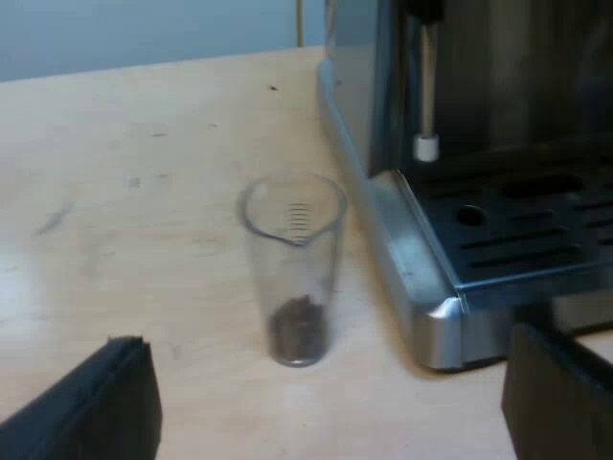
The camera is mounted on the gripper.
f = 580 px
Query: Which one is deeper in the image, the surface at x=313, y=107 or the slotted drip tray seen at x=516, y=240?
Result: surface at x=313, y=107
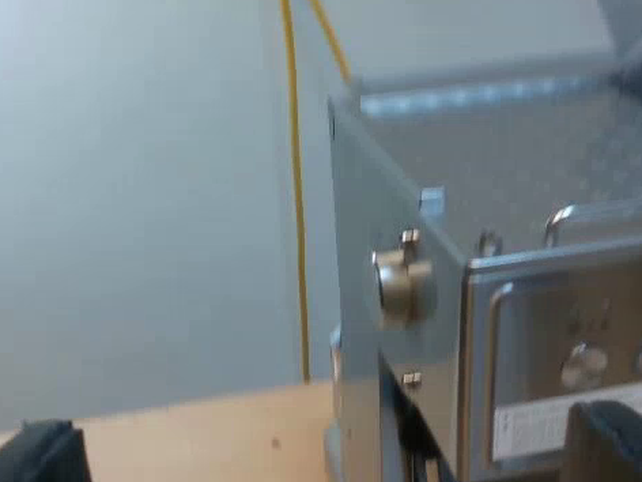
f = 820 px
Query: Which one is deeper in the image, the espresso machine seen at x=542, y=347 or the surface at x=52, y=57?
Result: surface at x=52, y=57
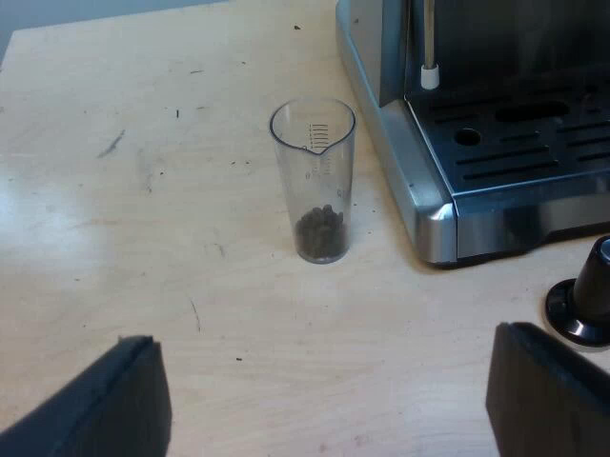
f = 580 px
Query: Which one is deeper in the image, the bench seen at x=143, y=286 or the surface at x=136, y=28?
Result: surface at x=136, y=28
